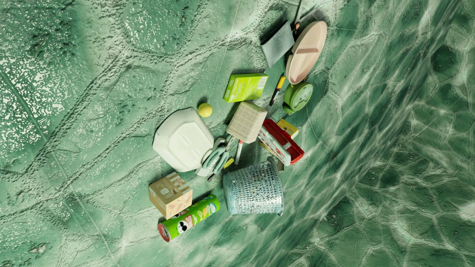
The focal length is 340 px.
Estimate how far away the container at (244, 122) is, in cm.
110.2
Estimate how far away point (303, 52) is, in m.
1.152
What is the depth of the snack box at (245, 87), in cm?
105.7
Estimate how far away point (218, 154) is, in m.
1.136
